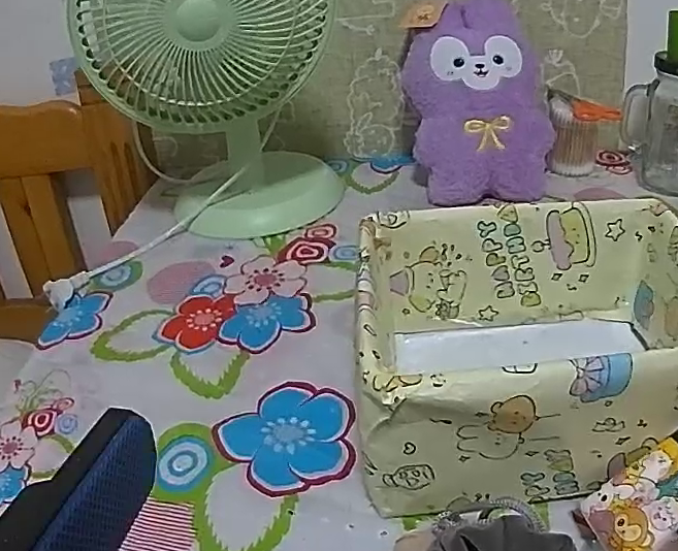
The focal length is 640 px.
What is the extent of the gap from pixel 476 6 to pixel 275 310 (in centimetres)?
38.3

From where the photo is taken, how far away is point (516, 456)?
0.908ft

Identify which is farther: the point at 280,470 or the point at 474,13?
the point at 474,13

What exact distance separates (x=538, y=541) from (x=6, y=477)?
0.31 metres

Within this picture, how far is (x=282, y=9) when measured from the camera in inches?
17.96

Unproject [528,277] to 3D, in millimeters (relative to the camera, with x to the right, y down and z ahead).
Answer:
(121, 2, 395)

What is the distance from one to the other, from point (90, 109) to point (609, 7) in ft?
1.98

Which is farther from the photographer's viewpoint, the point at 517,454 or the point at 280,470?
the point at 280,470

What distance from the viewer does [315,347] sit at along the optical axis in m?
0.44

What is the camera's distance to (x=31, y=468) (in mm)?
356

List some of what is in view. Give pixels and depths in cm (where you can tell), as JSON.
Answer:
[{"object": "yellow cartoon-print box", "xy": [551, 349]}, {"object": "purple plush toy", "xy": [482, 105], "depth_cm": 57.4}, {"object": "yellow cartoon packet", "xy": [633, 508], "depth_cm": 25.0}, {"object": "green desk fan", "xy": [211, 50], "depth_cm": 45.8}]

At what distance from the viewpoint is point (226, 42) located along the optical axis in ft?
1.50

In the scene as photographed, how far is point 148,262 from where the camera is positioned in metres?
0.56

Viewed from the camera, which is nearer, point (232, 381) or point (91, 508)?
point (91, 508)

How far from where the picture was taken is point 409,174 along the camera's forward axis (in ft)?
2.22

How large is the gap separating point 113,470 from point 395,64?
647mm

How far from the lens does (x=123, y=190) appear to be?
2.384ft

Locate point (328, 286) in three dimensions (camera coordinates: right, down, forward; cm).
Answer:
(-0.8, 0.9, 50.3)
